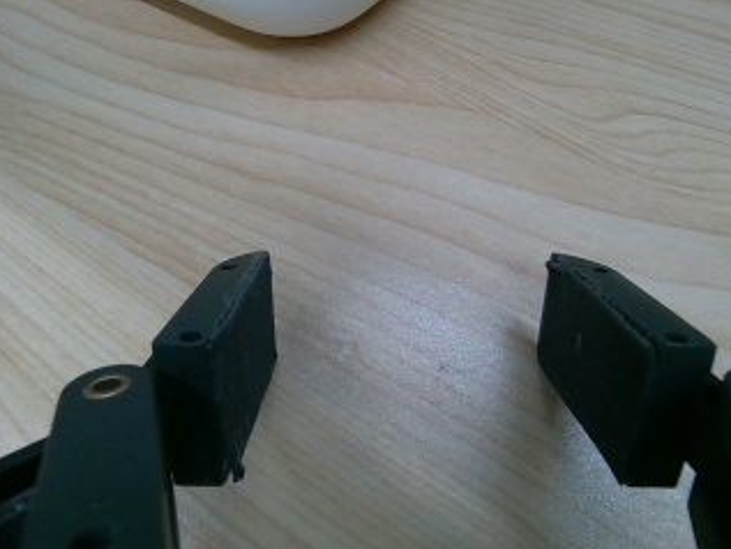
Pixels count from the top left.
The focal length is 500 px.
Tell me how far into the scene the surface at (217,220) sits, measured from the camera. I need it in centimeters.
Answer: about 12.3 centimetres
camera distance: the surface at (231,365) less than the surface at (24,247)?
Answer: yes
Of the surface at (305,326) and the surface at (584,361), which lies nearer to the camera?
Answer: the surface at (584,361)
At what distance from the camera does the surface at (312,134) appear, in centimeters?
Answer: about 13.7 centimetres
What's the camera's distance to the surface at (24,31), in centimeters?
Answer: about 15.9 centimetres
